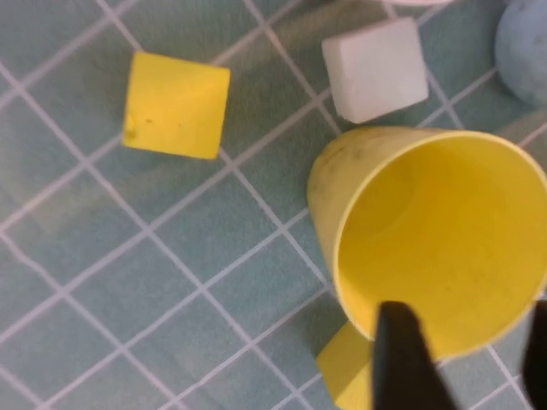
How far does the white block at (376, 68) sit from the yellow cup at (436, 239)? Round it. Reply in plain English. The real-world distance between the yellow cup at (436, 239) and the white block at (376, 68) is approximately 8 cm.
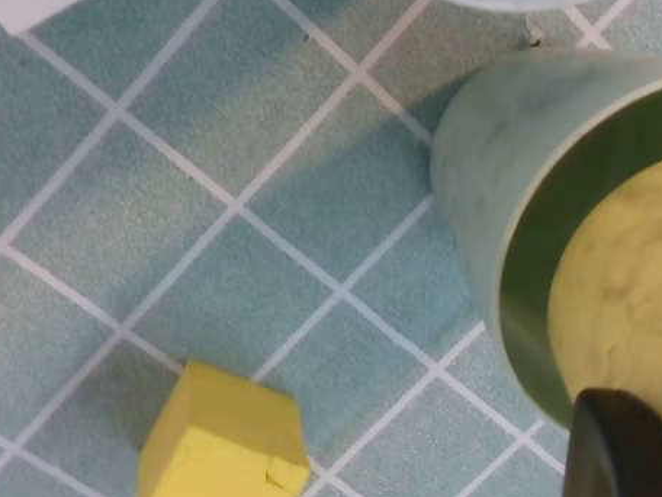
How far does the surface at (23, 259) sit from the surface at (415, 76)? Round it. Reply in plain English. The real-world distance between the surface at (415, 76) and the surface at (23, 259) is approximately 12 cm.
